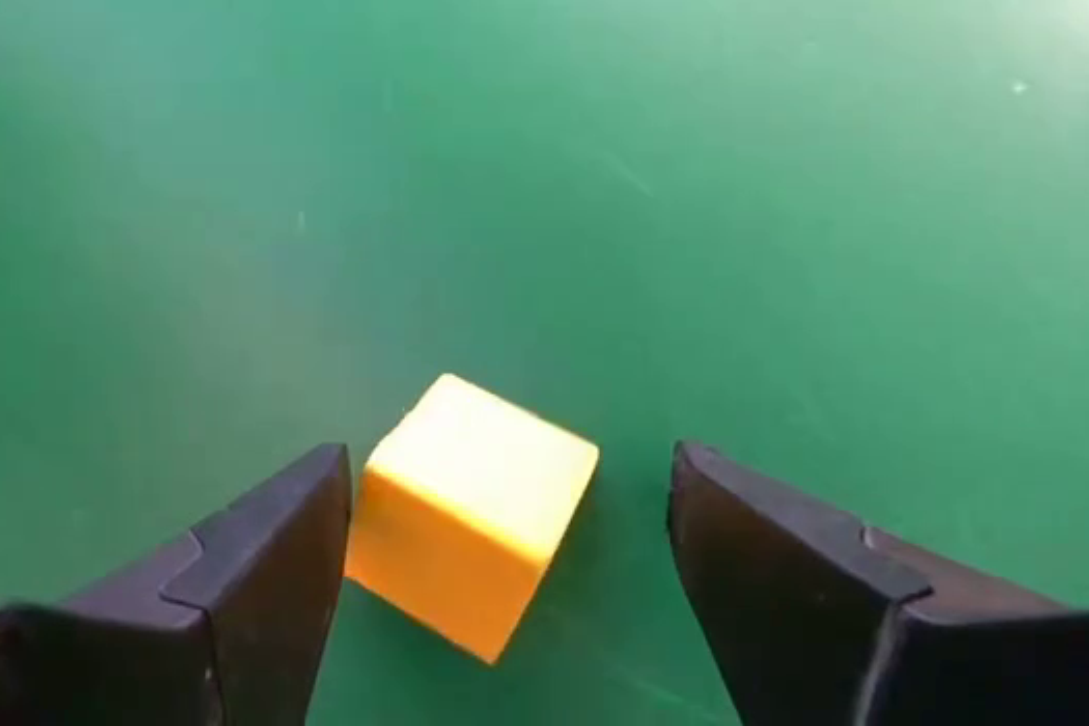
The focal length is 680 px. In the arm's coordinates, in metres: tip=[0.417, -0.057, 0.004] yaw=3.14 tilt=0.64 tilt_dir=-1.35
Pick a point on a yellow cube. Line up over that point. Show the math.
Yellow cube: at (469, 513)
Where the gripper would land: (516, 470)
Gap right in the image ≈ -0.006 m
Gap up in the image ≈ -0.007 m
Image right, in the arm's axes = (cos(yaw), sin(yaw)) = (cos(3.14), sin(3.14)) = (-1.000, 0.002)
Image up, in the arm's axes = (-sin(yaw), cos(yaw)) = (-0.002, -1.000)
Move = gap right × image right + gap up × image up = -0.006 × (-1.000, 0.002) + (-0.007) × (-0.002, -1.000) = (0.006, 0.007) m
Goal = tip + move = (0.417, -0.057) + (0.006, 0.007) = (0.423, -0.050) m
Distance to move = √(0.006² + 0.007²) = 0.009 m
Already lined up (within 0.02 m)? 0.009 < 0.02, so yes
